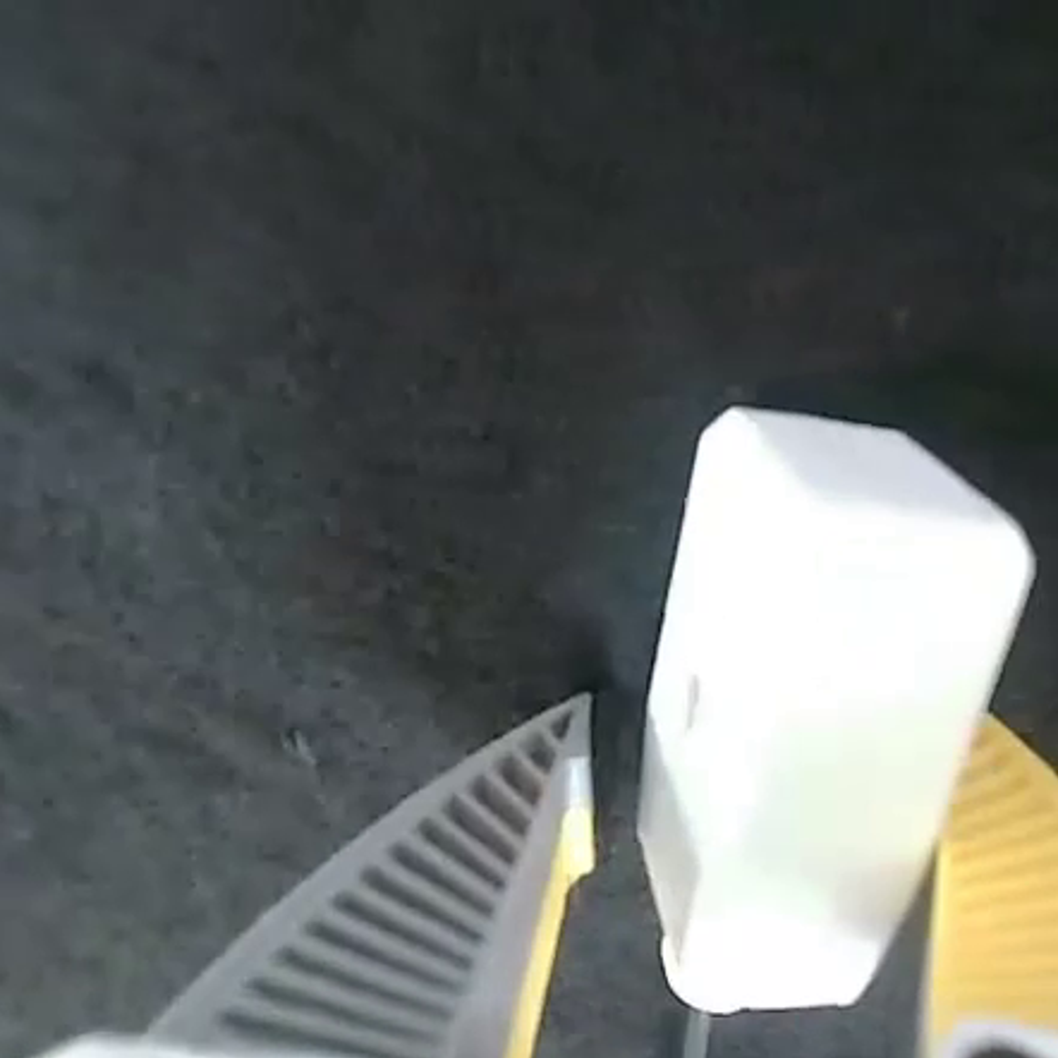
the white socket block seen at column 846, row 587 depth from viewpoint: 80 mm.
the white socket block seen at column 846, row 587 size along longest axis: 54 mm.
